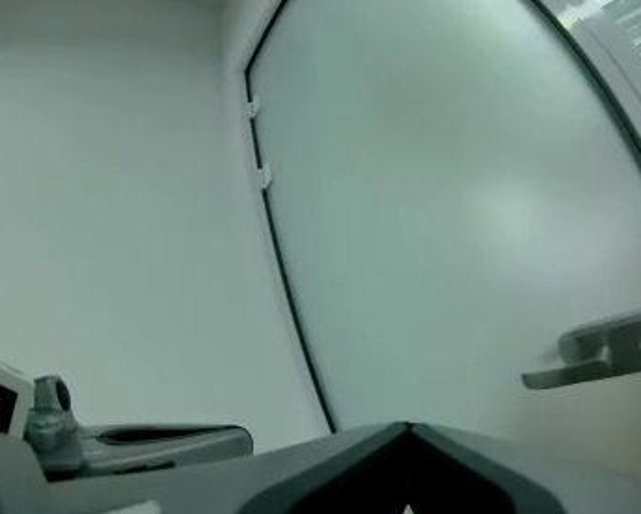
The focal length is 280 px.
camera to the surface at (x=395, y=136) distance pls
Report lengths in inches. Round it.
approx. 19 in
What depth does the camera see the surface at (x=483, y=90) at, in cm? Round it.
approx. 33 cm
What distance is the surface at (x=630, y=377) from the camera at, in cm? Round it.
approx. 18 cm
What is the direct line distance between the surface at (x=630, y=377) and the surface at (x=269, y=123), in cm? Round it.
approx. 106 cm
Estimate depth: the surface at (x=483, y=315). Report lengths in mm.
approx. 352 mm
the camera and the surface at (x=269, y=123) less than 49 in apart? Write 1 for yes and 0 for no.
1
